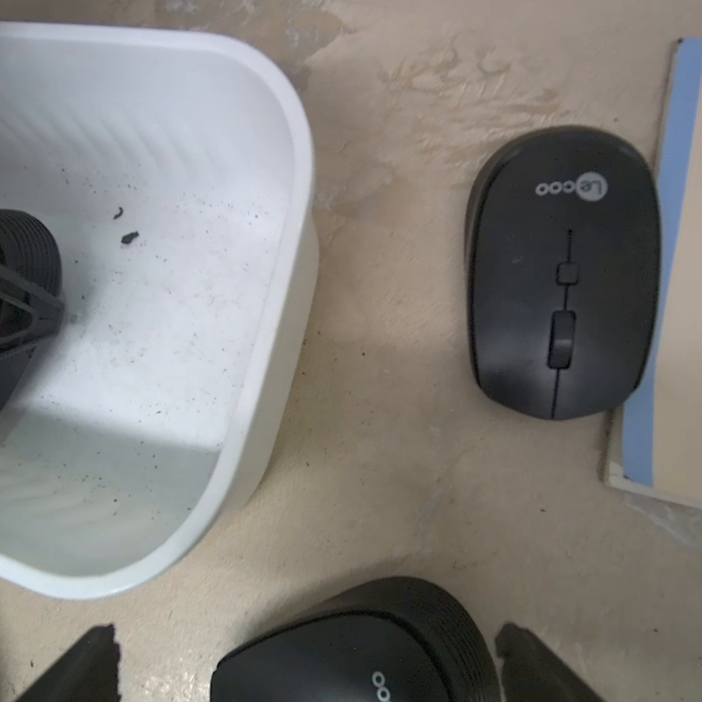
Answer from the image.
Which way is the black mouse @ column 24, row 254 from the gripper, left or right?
Left.
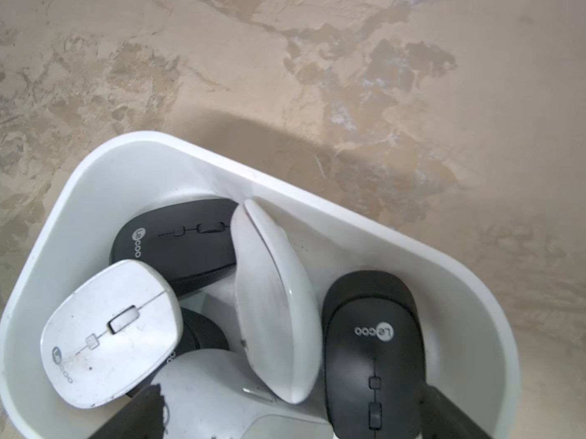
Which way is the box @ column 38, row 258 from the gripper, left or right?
Left.
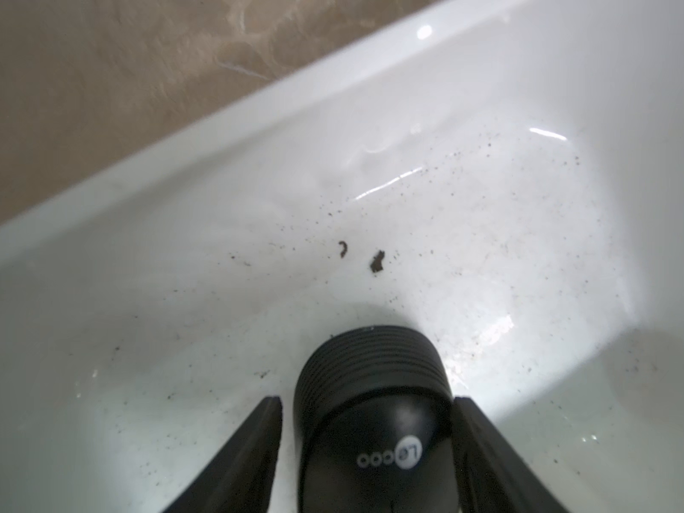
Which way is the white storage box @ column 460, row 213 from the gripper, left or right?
Right.
